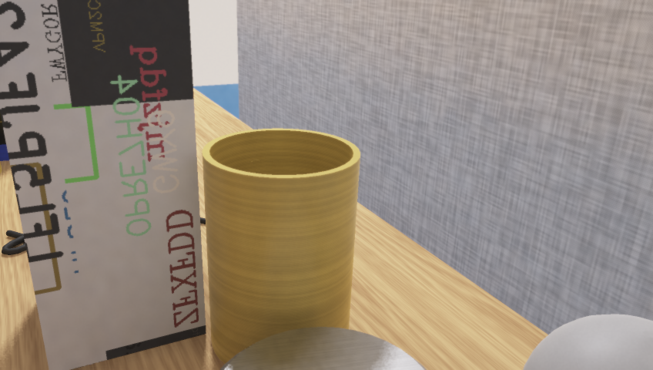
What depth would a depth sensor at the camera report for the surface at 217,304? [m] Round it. Estimated at 0.23 metres.
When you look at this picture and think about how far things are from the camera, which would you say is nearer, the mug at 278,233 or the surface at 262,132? That's the mug at 278,233.
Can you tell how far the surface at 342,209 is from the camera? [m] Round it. Somewhere near 0.22 metres.
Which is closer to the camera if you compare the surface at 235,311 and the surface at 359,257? The closer one is the surface at 235,311.
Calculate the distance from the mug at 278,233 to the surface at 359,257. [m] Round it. About 0.14 metres, straight-line.
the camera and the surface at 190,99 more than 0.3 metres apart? No
